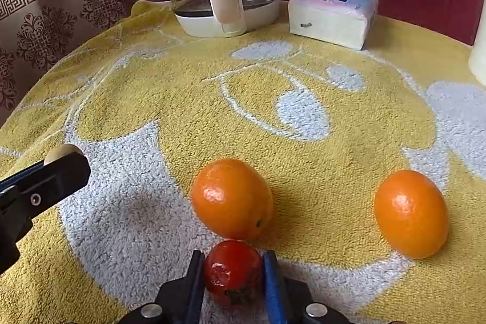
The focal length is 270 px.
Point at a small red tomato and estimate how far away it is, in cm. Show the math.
Pixel: (233, 264)
Edges: (232, 240), (232, 307)
Size in pixels = 307 - 240 = 67 px
True size ≈ 2.9 cm
Depth = focal length * true size / size in pixels = 270 * 2.9 / 67 = 11.7 cm
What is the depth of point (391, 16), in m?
0.550
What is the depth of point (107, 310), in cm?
12.2
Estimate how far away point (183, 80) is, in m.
0.240
